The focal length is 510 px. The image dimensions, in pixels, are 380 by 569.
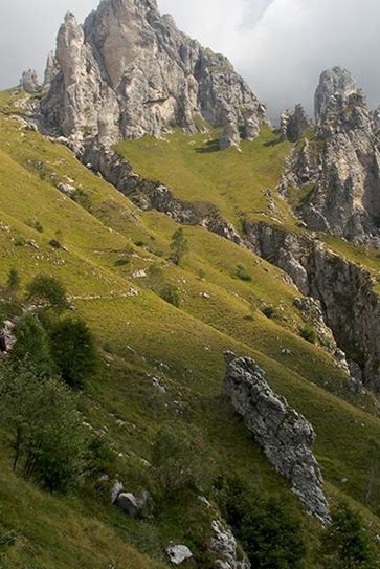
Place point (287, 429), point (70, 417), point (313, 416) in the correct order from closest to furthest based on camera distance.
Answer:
1. point (70, 417)
2. point (287, 429)
3. point (313, 416)

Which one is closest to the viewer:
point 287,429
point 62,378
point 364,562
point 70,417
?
point 70,417

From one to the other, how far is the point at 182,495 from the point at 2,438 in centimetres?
1426

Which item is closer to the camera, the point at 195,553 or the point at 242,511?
the point at 195,553

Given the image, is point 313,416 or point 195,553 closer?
point 195,553

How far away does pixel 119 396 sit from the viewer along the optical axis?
58.0m

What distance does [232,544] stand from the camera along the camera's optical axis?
37.9m

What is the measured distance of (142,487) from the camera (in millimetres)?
38003

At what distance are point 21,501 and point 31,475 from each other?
4964mm

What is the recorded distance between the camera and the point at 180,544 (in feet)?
114

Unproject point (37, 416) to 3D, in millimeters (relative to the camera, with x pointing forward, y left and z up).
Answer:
(29423, 8525, -7367)

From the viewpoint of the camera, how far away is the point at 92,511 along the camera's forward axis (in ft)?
107

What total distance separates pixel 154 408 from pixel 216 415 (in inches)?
398

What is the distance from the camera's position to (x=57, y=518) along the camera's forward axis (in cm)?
2695

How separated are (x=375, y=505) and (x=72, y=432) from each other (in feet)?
166

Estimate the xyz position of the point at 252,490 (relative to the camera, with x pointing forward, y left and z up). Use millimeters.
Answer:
(44646, -5387, -17608)

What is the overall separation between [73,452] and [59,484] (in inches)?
81.6

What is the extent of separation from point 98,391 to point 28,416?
27282 millimetres

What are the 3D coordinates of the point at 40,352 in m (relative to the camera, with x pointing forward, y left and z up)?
(48.03, 13.71, -6.24)

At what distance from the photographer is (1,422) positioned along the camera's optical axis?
29118 mm

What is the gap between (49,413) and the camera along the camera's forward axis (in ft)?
97.3

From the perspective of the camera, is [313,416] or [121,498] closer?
[121,498]

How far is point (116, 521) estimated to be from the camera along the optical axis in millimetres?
32942
